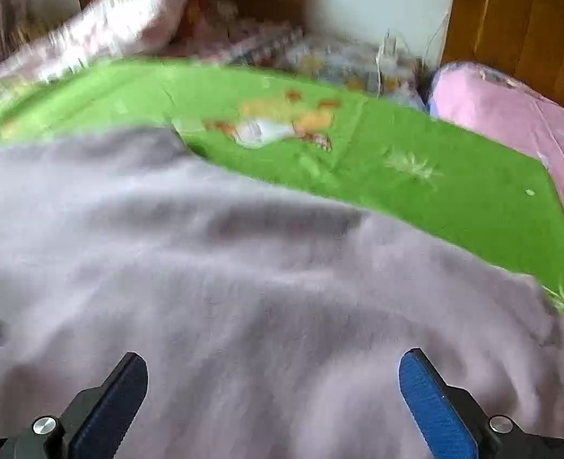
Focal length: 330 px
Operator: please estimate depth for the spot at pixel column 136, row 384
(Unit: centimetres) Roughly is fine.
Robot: It's about 9 cm away.
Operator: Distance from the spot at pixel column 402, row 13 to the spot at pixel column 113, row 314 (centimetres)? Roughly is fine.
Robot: Roughly 150 cm.
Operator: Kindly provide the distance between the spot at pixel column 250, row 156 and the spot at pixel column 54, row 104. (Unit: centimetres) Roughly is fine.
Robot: I'd say 39 cm.
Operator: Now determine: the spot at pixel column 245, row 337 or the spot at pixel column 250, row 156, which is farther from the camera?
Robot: The farther one is the spot at pixel column 250, row 156.
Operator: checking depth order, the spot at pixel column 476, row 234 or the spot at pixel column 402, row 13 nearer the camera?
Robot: Pretty sure it's the spot at pixel column 476, row 234.
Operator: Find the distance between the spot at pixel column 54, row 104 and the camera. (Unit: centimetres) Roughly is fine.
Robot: 43 cm from the camera.
